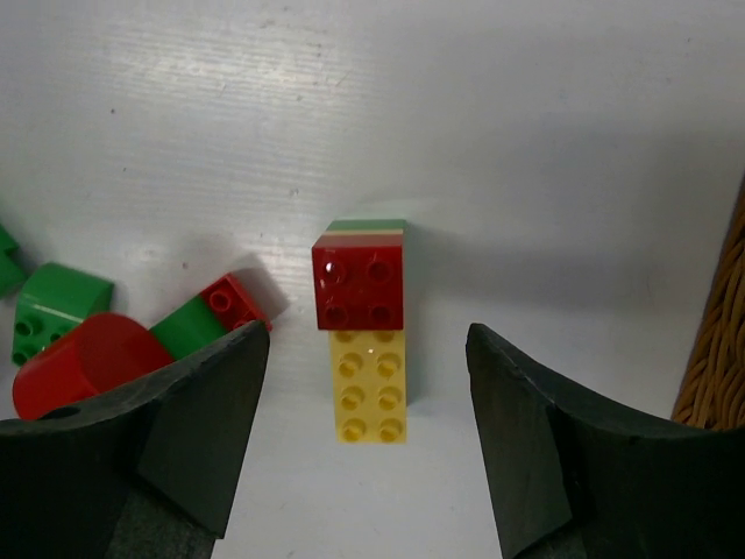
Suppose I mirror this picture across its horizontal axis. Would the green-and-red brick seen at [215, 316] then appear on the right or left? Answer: Left
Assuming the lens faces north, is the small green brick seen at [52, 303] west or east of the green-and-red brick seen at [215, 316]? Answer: West
